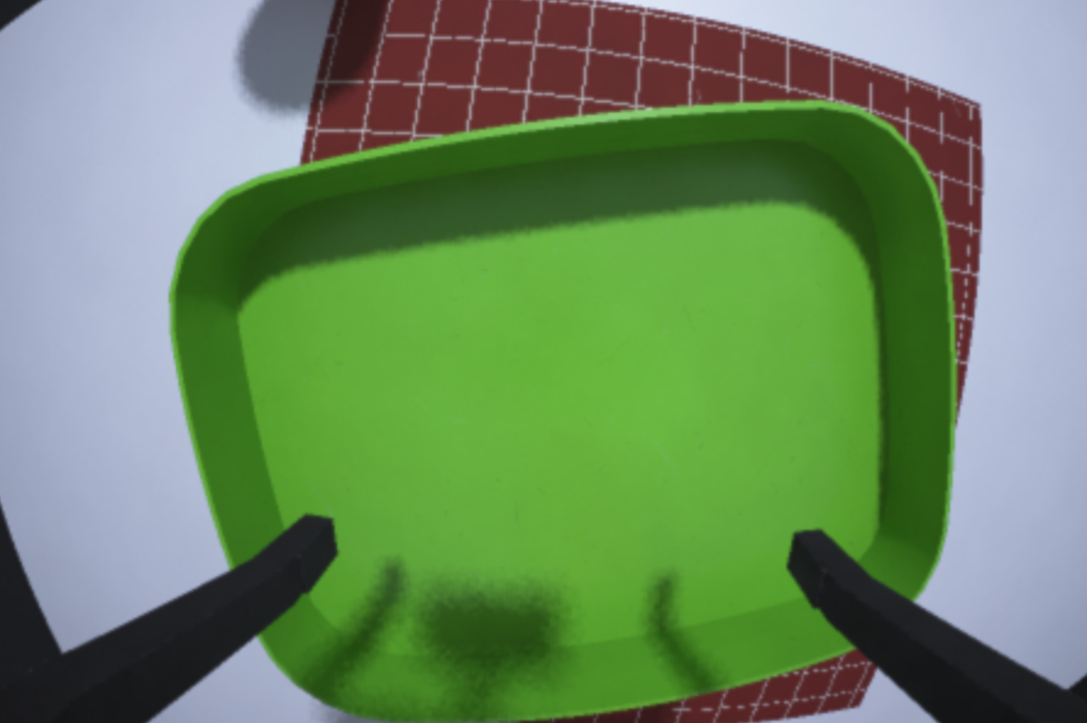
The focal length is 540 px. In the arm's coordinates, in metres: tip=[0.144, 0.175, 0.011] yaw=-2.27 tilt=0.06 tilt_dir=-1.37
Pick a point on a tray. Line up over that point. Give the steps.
Tray: at (575, 399)
Spot straight below the gripper: (556, 432)
Gap right in the image ≈ 0.007 m
Gap up in the image ≈ 0.014 m
Image right, in the arm's axes = (cos(yaw), sin(yaw)) = (cos(-2.27), sin(-2.27)) = (-0.644, -0.765)
Image up, in the arm's axes = (-sin(yaw), cos(yaw)) = (0.765, -0.644)
Move = gap right × image right + gap up × image up = 0.007 × (-0.644, -0.765) + 0.014 × (0.765, -0.644) = (0.006, -0.014) m
New position = tip + move = (0.144, 0.175) + (0.006, -0.014) = (0.150, 0.161) m
Distance to move = √(0.006² + (-0.014)²) = 0.015 m
Lined up already (within 0.02 m)? 0.015 < 0.02, so yes
